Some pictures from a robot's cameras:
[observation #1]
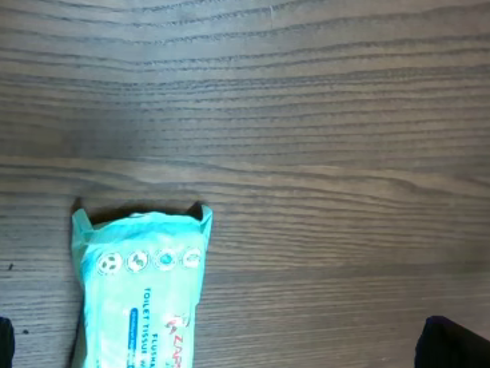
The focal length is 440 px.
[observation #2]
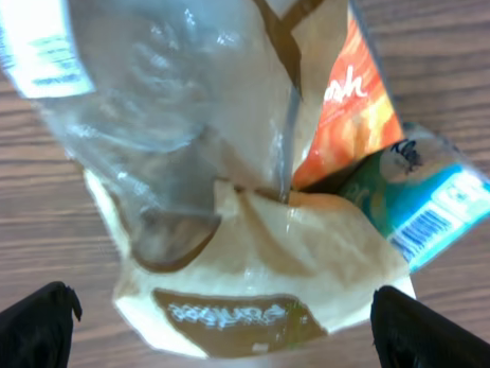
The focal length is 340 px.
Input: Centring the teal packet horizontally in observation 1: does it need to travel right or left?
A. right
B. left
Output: A.
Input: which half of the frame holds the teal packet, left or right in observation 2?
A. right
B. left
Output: A.
